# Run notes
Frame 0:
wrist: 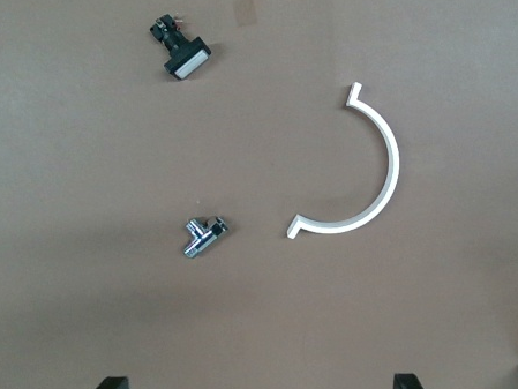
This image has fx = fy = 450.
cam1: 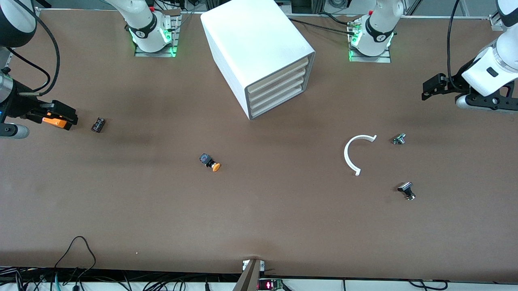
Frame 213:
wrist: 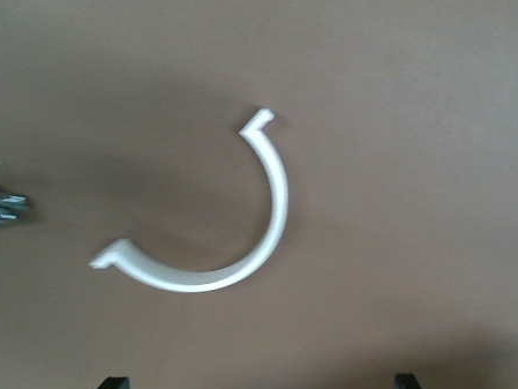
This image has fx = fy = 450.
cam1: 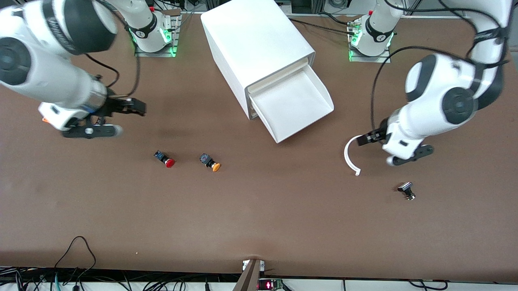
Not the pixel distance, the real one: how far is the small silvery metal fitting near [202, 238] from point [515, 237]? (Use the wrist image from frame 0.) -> 38.7cm
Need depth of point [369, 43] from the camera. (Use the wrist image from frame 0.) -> 51.0cm
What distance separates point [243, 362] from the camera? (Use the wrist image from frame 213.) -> 42.1cm
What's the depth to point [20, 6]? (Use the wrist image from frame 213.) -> 35.4cm
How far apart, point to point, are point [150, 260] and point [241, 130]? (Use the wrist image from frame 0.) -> 19.4cm
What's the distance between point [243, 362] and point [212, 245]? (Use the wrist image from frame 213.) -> 12.2cm
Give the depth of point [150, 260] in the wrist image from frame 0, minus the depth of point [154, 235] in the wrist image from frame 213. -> 16.4cm
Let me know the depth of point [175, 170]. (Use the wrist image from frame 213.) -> 37.8cm
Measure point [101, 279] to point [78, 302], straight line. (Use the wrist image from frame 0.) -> 4.1cm
